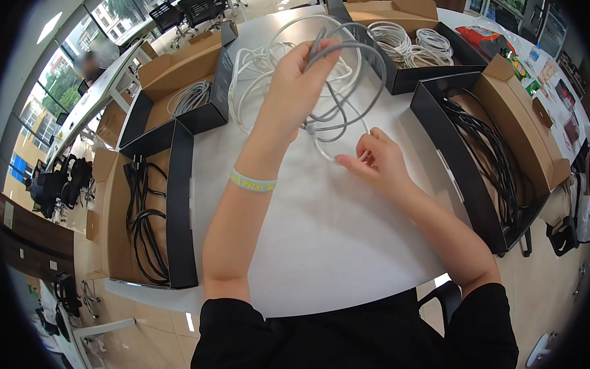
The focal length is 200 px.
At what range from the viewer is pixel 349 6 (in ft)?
1.611

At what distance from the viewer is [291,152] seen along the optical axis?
361 mm

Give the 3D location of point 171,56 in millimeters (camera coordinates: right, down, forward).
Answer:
(-517, -518, 586)

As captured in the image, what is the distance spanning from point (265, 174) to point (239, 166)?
2.6 cm

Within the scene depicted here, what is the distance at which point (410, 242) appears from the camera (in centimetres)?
27.1

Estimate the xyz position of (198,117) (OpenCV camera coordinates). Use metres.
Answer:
(-0.241, -0.162, 0.437)

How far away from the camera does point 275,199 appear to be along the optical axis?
1.106 ft

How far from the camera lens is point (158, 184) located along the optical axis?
0.385 metres

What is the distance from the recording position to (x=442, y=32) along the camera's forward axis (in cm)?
34.9

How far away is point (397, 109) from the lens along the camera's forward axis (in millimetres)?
357

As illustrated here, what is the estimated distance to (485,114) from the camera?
28.0 centimetres

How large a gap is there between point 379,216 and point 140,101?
2.369 feet

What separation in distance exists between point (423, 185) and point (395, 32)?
0.411 m

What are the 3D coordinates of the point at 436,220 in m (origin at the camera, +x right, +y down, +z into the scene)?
(0.196, 0.054, 0.224)

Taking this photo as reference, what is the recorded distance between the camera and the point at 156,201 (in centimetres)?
37.1
